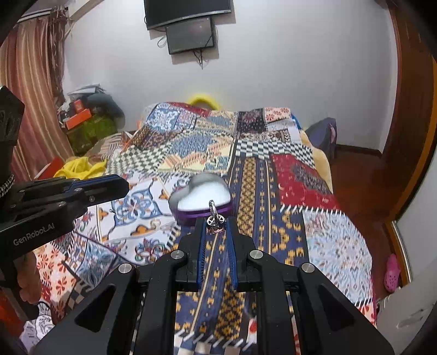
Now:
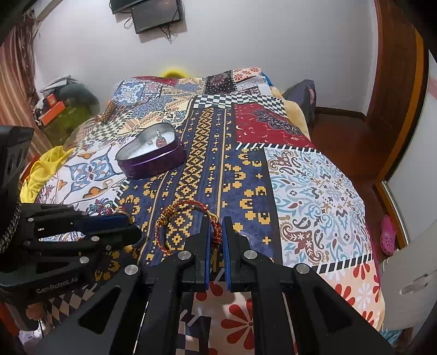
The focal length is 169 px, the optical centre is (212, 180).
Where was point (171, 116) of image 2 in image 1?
[214, 161]
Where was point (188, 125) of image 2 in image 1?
[233, 176]
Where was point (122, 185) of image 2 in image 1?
[173, 229]
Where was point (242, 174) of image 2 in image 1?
[286, 236]
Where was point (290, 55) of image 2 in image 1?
[315, 91]
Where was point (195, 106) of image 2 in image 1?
[237, 153]
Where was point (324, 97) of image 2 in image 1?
[344, 132]
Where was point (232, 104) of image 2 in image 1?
[270, 154]
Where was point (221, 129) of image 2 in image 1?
[265, 186]
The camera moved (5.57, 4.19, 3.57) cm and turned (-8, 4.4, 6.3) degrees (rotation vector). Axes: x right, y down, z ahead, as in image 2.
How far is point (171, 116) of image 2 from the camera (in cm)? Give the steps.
Same point in image 1: (214, 161)
Lens distortion: too large to triangulate
Depth ≈ 33.5 cm
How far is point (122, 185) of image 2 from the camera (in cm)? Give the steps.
Same point in image 1: (173, 229)
Lens distortion: too large to triangulate
Depth ≈ 21.7 cm
